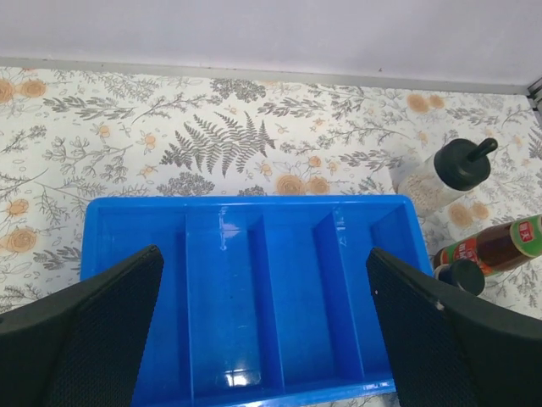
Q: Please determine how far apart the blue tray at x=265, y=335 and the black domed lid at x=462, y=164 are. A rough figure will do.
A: 302 mm
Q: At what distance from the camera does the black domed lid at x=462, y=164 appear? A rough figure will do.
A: 429 mm
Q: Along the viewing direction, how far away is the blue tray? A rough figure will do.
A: 393 mm
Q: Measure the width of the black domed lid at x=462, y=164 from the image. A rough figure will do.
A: 66 mm
